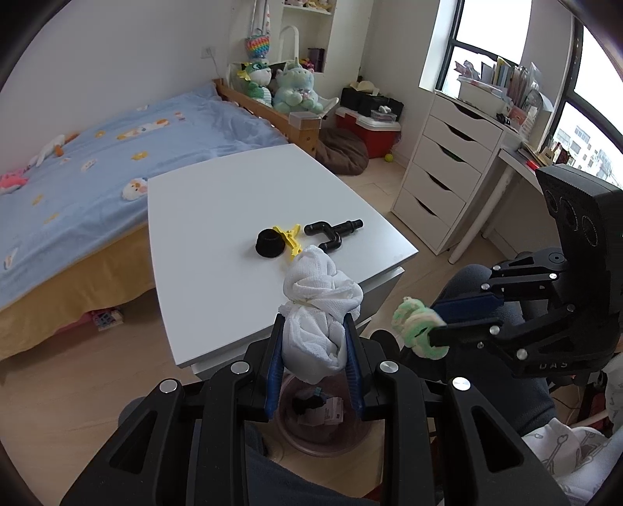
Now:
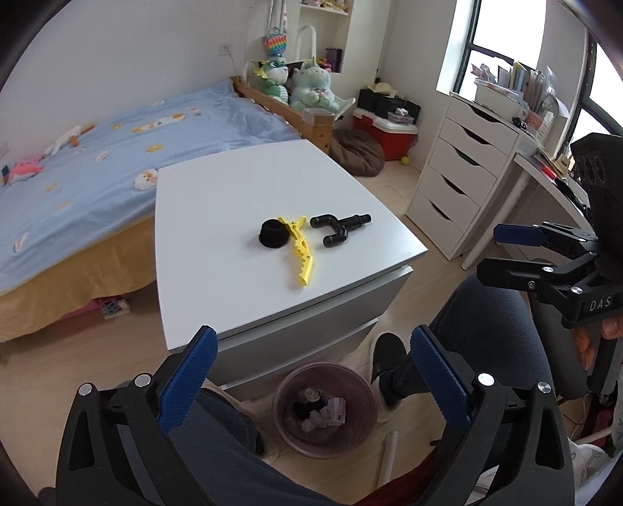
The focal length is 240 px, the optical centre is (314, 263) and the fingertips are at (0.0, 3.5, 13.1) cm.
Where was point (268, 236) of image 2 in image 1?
[265, 246]
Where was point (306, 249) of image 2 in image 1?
[302, 257]
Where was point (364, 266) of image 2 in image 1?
[358, 270]
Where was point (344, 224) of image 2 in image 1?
[337, 230]
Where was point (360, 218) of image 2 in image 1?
[352, 224]
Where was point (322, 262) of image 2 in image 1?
[318, 269]
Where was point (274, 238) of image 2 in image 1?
[270, 247]
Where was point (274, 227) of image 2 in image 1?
[270, 237]
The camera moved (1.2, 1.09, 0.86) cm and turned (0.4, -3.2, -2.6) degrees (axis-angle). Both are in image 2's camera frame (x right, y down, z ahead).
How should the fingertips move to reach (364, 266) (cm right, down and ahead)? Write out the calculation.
In image 1: (358, 270)
Lens distortion: small
With the camera's turn undone = (358, 270) rotated by (-0.4, 3.2, 2.6) degrees = (372, 274)
Parallax in x = 372 - 364 = 8 px, too small to triangulate
Depth by eye ~ 28.3 cm
Right of the camera ~ 6.0 cm
Down from the camera ~ 0.2 cm
From the fingertips = (right, down, depth) - fingertips = (6.0, 0.2, 28.3) - (0.0, 3.5, 13.1) = (6.0, -3.3, 15.2) cm
If I closed now, would that point be between the fingertips? no
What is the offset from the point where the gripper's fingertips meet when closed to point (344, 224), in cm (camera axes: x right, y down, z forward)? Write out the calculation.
In image 1: (337, 230)
Lens distortion: small
With the camera's turn undone = (337, 230) rotated by (-0.4, 3.2, 2.6) degrees = (352, 233)
Parallax in y = 233 - 224 = 9 px, too small to triangulate
Depth by eye ~ 30.9 cm
Right of the camera ~ 3.9 cm
Down from the camera ~ -5.2 cm
From the fingertips = (right, down, depth) - fingertips = (3.9, -5.2, 30.9) - (0.0, 3.5, 13.1) = (3.9, -8.7, 17.8) cm
If I closed now, would that point be between the fingertips? no
